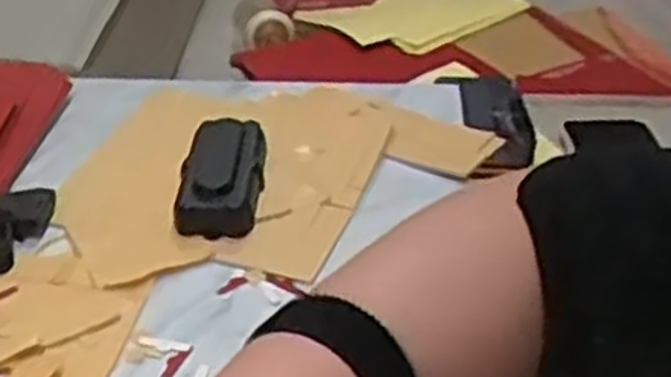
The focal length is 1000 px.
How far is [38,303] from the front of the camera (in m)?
0.550

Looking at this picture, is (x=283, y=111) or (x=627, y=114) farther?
(x=627, y=114)

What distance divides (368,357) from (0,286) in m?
0.318

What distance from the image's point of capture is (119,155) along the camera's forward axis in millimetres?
676

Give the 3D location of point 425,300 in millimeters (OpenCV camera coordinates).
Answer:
(31, 39, 354)

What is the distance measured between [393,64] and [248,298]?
0.740 m

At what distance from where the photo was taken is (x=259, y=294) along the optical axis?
1.898ft

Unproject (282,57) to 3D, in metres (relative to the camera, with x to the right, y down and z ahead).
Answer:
(-0.067, -0.165, 1.253)

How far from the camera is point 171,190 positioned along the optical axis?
0.642 meters

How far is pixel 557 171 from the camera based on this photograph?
15.94 inches

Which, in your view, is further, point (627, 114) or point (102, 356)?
point (627, 114)

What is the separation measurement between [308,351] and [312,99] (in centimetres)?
43.5

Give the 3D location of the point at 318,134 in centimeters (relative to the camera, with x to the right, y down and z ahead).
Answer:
(-1.2, -3.8, 70.3)

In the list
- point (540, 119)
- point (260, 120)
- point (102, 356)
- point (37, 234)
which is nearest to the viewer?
point (102, 356)

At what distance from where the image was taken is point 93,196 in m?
0.637

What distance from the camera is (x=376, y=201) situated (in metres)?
0.651

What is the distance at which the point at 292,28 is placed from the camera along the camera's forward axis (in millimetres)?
1335

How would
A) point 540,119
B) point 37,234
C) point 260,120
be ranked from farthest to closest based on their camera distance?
1. point 540,119
2. point 260,120
3. point 37,234

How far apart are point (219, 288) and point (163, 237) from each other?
0.183 feet

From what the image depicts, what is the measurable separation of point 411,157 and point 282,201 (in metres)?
0.106

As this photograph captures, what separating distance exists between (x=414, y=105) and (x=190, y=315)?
0.289 meters

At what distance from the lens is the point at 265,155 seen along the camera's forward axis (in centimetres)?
66.1
